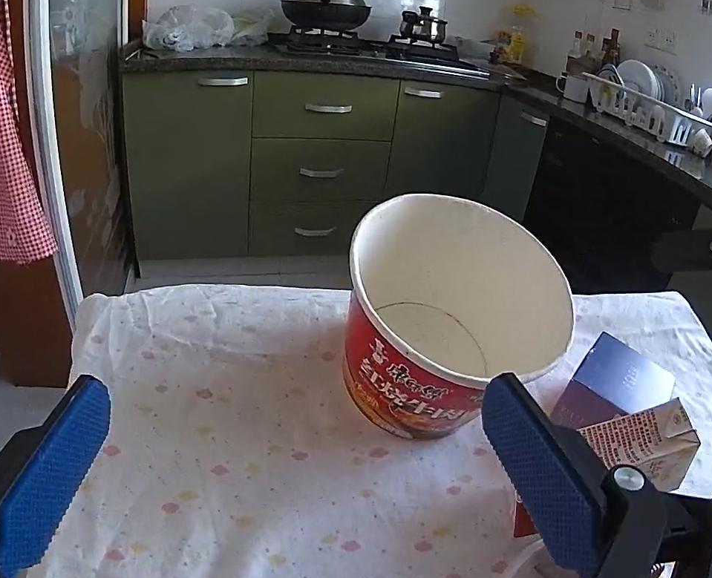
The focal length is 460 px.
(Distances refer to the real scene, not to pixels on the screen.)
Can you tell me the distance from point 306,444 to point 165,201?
131.8 centimetres

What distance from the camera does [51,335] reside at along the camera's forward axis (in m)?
0.90

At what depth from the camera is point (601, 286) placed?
1159mm

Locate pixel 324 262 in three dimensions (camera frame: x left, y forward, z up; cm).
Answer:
(12.0, 172.5, 10.1)

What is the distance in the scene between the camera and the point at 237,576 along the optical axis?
7.72 inches

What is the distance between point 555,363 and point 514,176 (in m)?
1.41

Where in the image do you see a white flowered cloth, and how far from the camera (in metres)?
[257,510], 0.231 metres

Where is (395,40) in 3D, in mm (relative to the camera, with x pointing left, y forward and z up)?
(-185, 1627, 979)

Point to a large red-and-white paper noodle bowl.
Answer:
[450, 324]

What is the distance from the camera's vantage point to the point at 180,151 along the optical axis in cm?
130.6

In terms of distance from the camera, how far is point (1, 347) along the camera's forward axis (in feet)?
2.96

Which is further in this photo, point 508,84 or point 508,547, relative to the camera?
point 508,84

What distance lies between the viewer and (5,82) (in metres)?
0.54

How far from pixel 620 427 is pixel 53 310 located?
1.04m

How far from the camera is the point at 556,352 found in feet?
0.77

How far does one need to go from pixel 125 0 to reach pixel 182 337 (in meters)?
1.40

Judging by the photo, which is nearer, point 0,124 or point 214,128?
point 0,124

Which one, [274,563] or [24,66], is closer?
[274,563]

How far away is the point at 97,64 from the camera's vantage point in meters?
0.94
